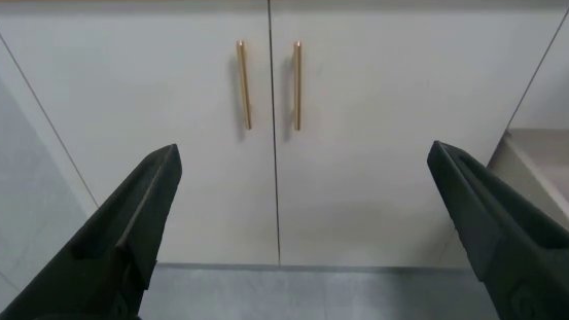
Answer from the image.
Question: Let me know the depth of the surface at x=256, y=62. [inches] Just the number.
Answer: 20.1

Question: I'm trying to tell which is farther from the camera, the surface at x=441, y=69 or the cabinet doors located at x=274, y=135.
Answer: cabinet doors located at x=274, y=135

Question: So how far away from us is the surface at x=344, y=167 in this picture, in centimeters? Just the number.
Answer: 64.0

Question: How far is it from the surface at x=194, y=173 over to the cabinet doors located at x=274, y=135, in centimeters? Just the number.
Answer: 18.3

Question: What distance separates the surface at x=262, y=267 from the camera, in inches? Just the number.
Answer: 37.7

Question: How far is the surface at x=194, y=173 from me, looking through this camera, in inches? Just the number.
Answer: 25.9

